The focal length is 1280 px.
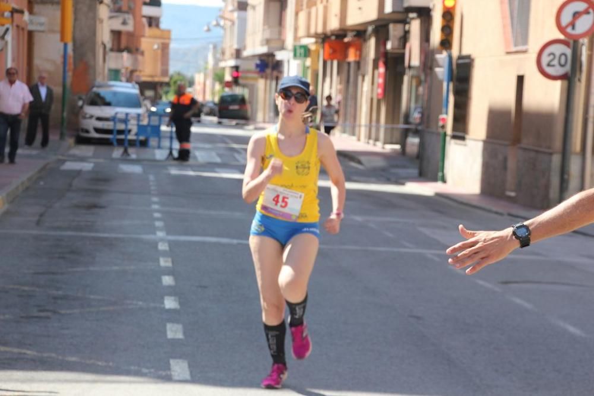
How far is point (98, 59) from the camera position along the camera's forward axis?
52.9 metres

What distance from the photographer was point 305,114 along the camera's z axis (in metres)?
7.75

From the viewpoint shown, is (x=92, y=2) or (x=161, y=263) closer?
(x=161, y=263)

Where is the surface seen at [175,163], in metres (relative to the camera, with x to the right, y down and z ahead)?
(-2.78, -0.79, 29.44)

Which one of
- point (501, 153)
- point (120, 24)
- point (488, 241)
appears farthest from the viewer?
point (120, 24)

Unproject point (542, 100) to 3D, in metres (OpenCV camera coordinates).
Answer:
(4.42, -1.76, 23.11)

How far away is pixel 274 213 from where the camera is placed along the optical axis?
24.3 ft

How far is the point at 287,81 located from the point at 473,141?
20.5m

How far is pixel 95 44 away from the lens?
1935 inches

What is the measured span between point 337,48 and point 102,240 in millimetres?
41868

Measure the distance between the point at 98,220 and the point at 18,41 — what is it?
2381 cm

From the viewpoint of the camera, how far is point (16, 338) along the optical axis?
8578 millimetres

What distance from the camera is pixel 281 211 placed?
7.38 meters

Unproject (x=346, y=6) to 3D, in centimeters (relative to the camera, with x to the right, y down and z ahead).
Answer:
(192, -751, 5028)

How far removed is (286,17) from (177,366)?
238 feet

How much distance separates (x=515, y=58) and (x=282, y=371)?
59.9 ft

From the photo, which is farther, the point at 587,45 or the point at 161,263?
the point at 587,45

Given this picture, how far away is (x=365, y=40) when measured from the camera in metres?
51.0

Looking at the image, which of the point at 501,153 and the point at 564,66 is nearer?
the point at 564,66

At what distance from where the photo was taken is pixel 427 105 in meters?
32.2

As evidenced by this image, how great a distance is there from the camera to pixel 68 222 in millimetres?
15898

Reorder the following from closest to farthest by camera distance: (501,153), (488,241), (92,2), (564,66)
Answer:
(488,241) < (564,66) < (501,153) < (92,2)

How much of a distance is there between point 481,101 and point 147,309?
18.3 m
